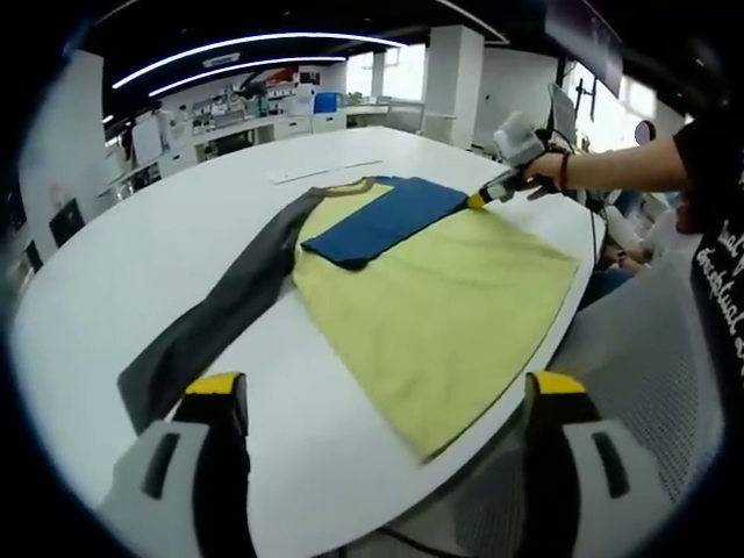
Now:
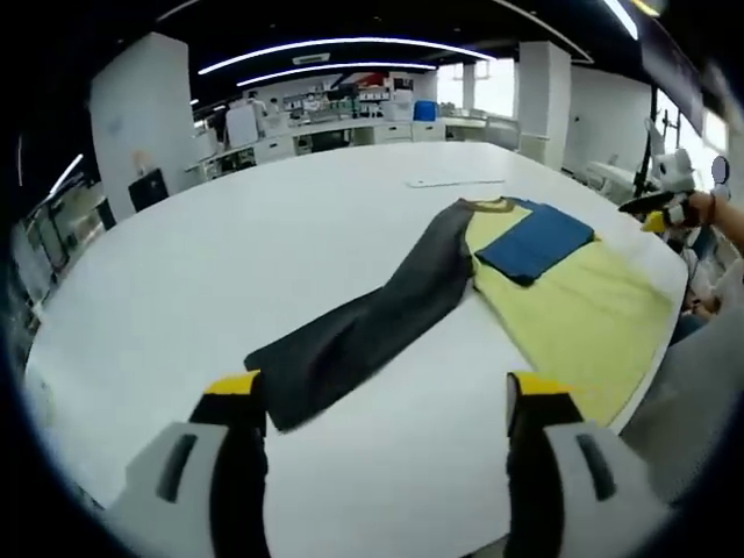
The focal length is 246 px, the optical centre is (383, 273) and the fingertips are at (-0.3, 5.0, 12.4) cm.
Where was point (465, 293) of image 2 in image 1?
[283, 289]
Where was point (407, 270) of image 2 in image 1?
[231, 274]
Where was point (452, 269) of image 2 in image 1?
[271, 265]
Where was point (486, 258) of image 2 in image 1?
[313, 247]
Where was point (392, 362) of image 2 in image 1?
[209, 369]
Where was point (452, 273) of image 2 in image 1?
[270, 270]
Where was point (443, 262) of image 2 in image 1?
[264, 260]
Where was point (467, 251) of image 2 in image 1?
[293, 243]
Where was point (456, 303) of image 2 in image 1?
[273, 301]
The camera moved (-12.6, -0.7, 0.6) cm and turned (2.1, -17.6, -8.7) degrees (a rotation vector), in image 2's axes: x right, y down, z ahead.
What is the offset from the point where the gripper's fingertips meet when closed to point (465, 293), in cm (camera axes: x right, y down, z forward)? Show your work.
Match in image 1: (283, 289)
Lens distortion: too large to triangulate
Depth ≈ 27.5 cm
Right of the camera ≈ 9.6 cm
Down from the camera ≈ 2.3 cm
Offset = (right, down, depth) - fingertips = (9.6, 2.3, 27.5) - (-0.3, 5.0, 12.4) = (9.9, -2.7, 15.1) cm
Would the fingertips close on that exact spot? no
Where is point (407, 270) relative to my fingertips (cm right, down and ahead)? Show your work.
Match in image 1: (231, 274)
Lens distortion: too large to triangulate
Depth ≈ 29.5 cm
Right of the camera = (x - centre x) * depth / focal length = (407 - 383) * 29.5 / 246 = 2.9 cm
Down from the camera = (y - centre y) * depth / focal length = (270 - 273) * 29.5 / 246 = -0.4 cm
Offset = (right, down, depth) - fingertips = (2.9, -0.4, 29.5) - (-0.3, 5.0, 12.4) = (3.2, -5.4, 17.1) cm
Would the fingertips close on that exact spot? no
